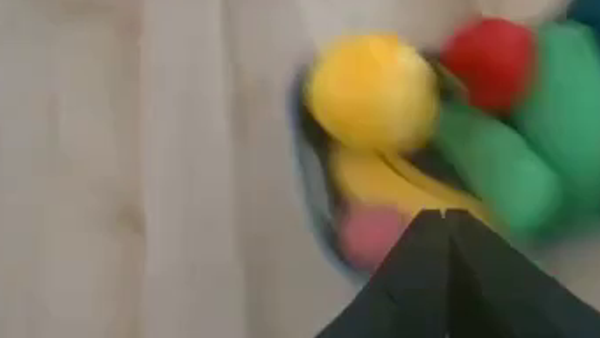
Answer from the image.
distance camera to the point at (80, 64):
33.2cm
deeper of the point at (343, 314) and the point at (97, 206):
the point at (97, 206)
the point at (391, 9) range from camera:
30.5cm
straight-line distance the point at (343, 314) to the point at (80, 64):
30.2cm
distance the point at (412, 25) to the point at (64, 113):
19.0cm
